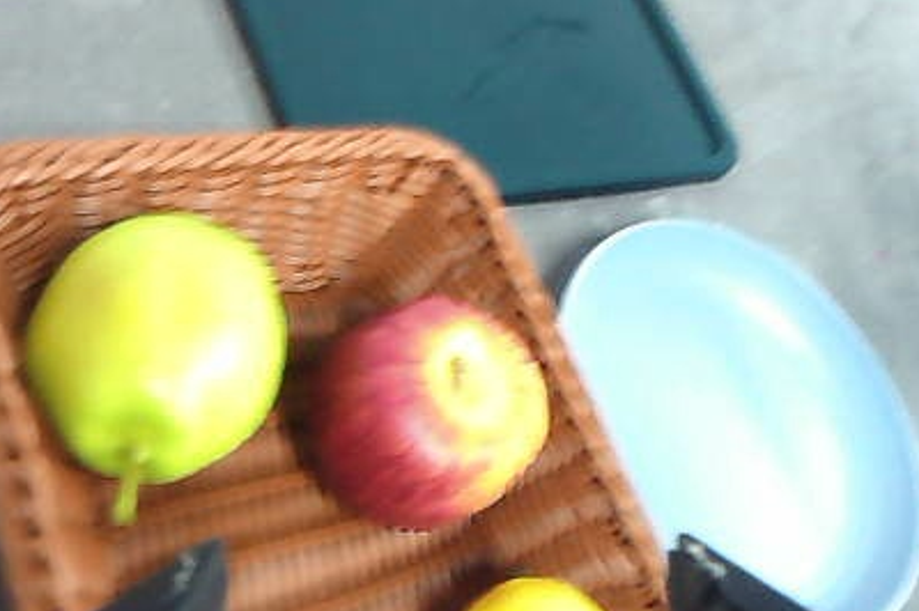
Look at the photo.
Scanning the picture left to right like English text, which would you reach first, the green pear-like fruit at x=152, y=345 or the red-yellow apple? The green pear-like fruit
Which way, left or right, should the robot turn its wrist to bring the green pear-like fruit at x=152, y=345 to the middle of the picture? Left
